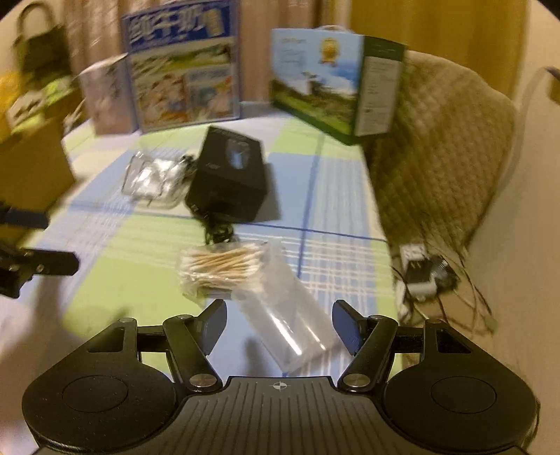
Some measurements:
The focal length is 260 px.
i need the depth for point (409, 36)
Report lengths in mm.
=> 410 mm
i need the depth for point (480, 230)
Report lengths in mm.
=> 642 mm
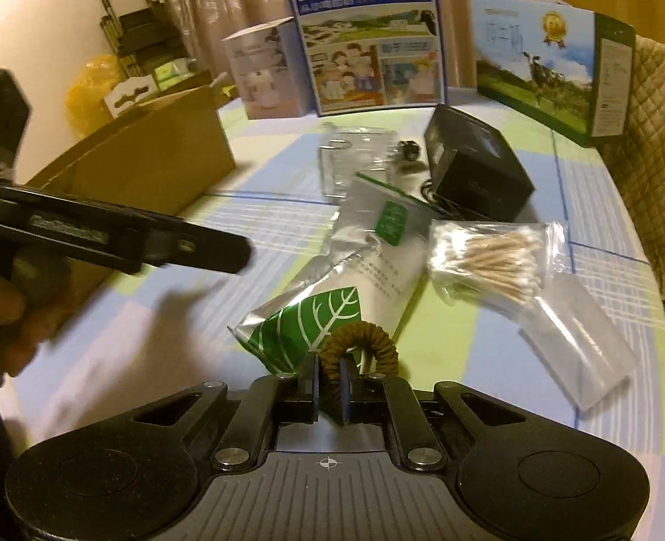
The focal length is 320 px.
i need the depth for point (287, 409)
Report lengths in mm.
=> 84 mm
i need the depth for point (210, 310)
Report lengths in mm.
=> 247 mm
